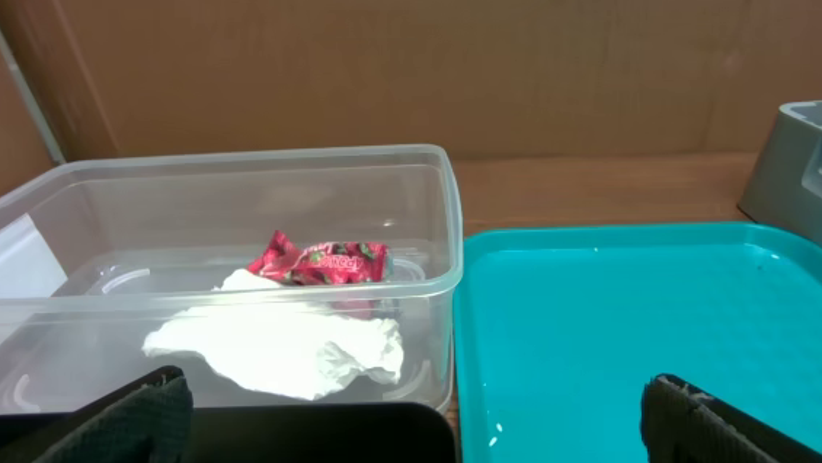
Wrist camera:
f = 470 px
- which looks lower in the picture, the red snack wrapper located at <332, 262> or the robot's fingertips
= the robot's fingertips
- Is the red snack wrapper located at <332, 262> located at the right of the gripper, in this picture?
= no
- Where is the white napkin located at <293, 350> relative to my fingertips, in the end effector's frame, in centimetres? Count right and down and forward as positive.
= (-7.6, 12.1, 15.3)
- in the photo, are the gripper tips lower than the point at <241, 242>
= yes
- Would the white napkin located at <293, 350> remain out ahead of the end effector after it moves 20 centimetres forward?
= no
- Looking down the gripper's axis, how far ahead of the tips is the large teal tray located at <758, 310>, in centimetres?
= 21.3
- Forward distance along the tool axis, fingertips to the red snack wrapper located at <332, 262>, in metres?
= 0.216
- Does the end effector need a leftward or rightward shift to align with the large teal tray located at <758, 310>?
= right
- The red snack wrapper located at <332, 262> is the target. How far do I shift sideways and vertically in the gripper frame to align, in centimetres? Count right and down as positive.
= (-6.1, 9.7)
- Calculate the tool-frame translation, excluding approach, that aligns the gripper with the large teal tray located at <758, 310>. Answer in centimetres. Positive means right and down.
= (25.1, 13.7)
